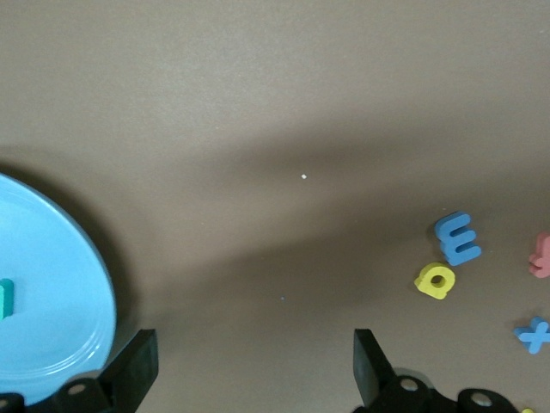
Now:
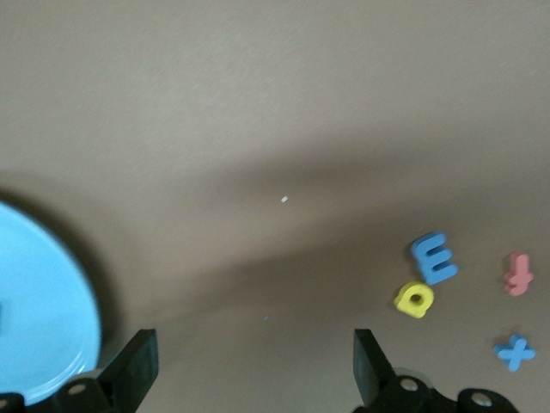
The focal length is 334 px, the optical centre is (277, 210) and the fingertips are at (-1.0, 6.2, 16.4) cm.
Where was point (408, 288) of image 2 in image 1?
[429, 269]
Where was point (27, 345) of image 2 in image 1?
[41, 323]
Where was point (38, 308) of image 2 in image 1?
[51, 287]
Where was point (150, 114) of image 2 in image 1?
[165, 84]
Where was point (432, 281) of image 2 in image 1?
[455, 262]
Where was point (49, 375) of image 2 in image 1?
[65, 352]
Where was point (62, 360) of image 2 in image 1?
[77, 339]
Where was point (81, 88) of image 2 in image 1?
[91, 57]
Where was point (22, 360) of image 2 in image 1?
[38, 338]
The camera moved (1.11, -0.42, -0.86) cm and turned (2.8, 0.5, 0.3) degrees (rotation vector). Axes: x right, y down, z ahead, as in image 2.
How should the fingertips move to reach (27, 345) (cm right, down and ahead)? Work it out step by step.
In image 1: (41, 323)
Lens distortion: small
With the camera's turn undone = (41, 323) rotated by (-2.8, -0.5, -0.3) degrees = (33, 344)
Shift in x = 33 - 27 = 6 px, too small to triangulate
Depth by eye ~ 25.1 cm
Right of the camera ~ -19.0 cm
Down from the camera ~ 10.3 cm
Offset = (right, down, depth) - fingertips = (-19.0, 10.3, 25.1) - (-1.0, 6.2, 16.4) = (-18.0, 4.1, 8.7) cm
Between the fingers? no
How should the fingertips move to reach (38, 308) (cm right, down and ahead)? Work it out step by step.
In image 1: (51, 287)
Lens distortion: small
With the camera's turn undone = (51, 287) rotated by (-2.8, -0.5, -0.3) degrees = (44, 306)
Shift in x = 44 - 38 = 6 px, too small to triangulate
Depth by eye ~ 24.5 cm
Right of the camera ~ -17.8 cm
Down from the camera ~ 7.3 cm
Offset = (right, down, depth) - fingertips = (-17.8, 7.3, 24.5) - (-1.0, 6.2, 16.4) = (-16.8, 1.1, 8.1) cm
Between the fingers? no
